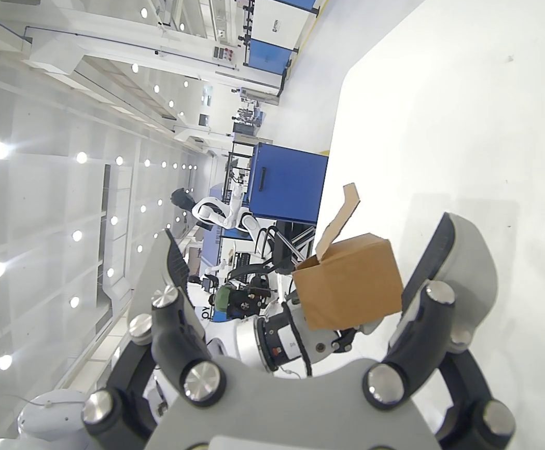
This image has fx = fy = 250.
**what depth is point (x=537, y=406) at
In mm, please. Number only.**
180

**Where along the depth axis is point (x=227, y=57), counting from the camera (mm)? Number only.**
5152

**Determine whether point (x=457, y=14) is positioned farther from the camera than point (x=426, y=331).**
Yes

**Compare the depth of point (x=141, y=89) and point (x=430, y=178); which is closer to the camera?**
point (x=430, y=178)

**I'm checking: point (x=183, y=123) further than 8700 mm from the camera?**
No

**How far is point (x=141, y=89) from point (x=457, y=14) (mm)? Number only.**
6906

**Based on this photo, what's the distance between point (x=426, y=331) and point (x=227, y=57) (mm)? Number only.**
6271

